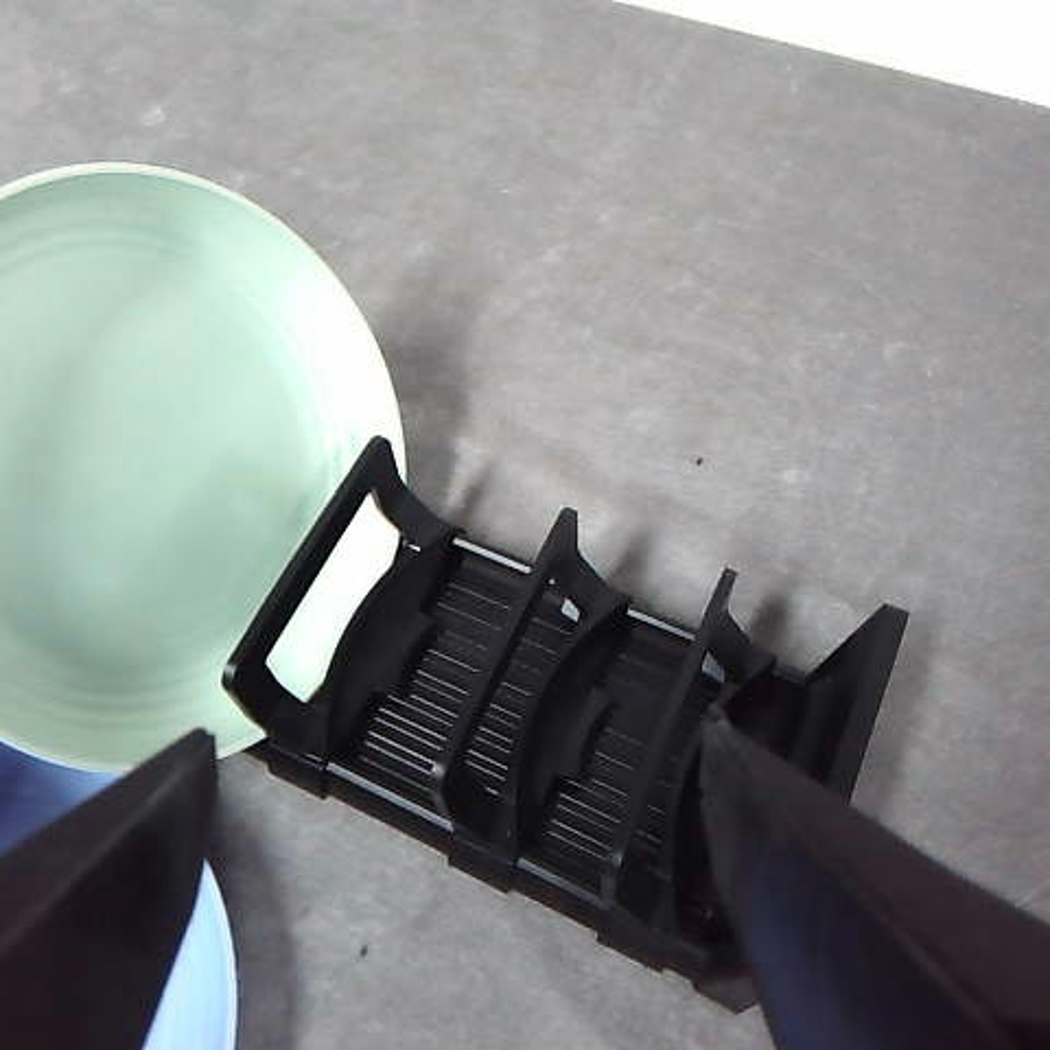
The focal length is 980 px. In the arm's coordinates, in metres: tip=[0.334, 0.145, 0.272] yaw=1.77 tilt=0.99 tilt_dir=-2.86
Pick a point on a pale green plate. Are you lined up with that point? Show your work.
Pale green plate: pixel (114, 392)
Where the gripper would land, going straight down: (539, 1048)
Error right in the picture ≈ -0.135 m
Error up in the picture ≈ 0.189 m
Picture right, in the arm's axes = (cos(yaw), sin(yaw)) = (cos(1.77), sin(1.77)) = (-0.198, 0.980)
Picture up, in the arm's axes = (-sin(yaw), cos(yaw)) = (-0.980, -0.198)
Move = error right * picture right + error up * picture up = -0.135 * (-0.198, 0.980) + 0.189 * (-0.980, -0.198) = (-0.158, -0.170) m
Target = tip + move = (0.334, 0.145) + (-0.158, -0.170) = (0.176, -0.025) m
Distance to move = sqrt((-0.158)^2 + (-0.170)^2) = 0.232 m
Lined up (within 0.02 m)? 0.232 >= 0.02, so no
